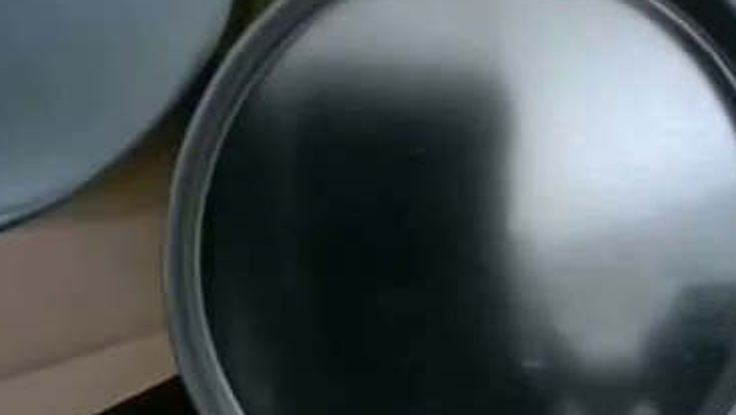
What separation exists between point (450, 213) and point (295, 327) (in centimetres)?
2.2

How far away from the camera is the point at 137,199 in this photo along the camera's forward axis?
0.510 feet

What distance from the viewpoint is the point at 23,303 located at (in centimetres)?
15.7

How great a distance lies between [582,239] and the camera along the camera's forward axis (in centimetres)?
7.3

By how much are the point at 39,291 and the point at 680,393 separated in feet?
0.459

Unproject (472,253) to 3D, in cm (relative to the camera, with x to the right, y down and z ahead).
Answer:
(1.2, 0.5, 7.4)

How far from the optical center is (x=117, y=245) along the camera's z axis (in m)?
0.157

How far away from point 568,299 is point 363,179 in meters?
0.027

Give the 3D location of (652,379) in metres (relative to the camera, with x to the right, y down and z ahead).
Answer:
(0.033, 0.020, 0.071)

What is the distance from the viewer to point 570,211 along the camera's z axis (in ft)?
0.240

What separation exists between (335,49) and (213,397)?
42 millimetres

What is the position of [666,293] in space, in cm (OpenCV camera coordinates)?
(3.5, 1.0, 7.1)

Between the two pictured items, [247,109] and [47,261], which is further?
[47,261]

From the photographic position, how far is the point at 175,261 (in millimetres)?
75

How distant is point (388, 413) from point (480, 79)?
0.131ft

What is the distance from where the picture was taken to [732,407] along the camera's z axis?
7.0cm

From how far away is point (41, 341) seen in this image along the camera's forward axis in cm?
15.7

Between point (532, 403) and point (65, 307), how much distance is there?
4.79 inches

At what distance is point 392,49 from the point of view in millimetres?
76

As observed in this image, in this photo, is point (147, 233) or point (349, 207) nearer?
point (349, 207)

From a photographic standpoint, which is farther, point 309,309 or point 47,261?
point 47,261
